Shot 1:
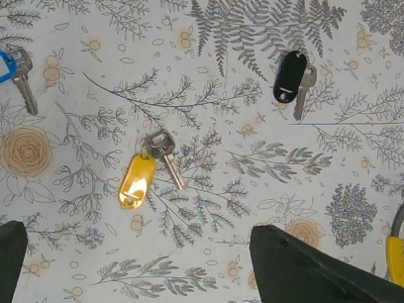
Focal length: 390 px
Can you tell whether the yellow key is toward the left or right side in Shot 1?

left

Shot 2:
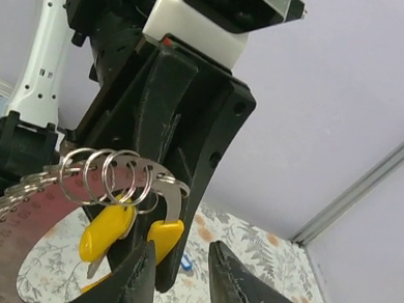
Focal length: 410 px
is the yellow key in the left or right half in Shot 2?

left

